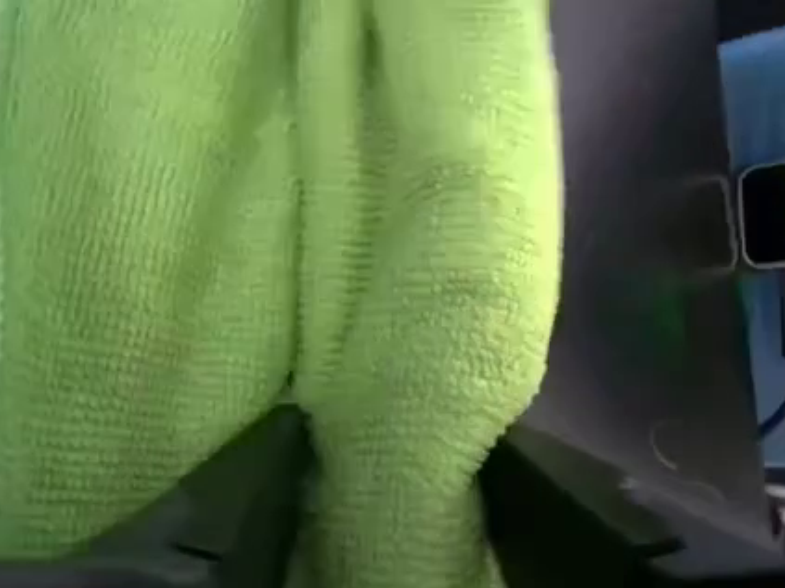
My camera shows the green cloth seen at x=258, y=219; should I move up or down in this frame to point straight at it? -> up
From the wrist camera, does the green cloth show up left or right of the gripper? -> left
